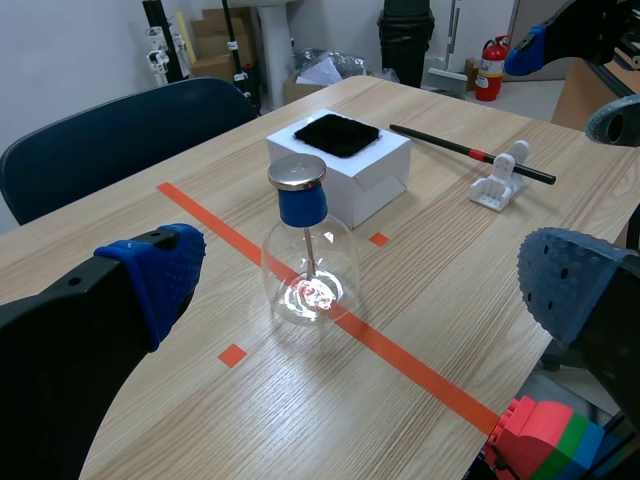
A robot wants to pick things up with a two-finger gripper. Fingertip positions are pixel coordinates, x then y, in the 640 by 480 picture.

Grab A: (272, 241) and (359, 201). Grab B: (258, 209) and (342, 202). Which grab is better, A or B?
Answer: B

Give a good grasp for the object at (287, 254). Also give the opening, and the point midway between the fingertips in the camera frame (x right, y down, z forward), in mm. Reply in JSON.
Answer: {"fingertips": [[262, 223], [345, 187]], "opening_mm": 81, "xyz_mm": [-14, -35, 324]}

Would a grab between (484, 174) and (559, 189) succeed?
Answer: Yes

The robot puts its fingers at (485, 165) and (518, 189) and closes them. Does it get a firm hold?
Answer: Yes

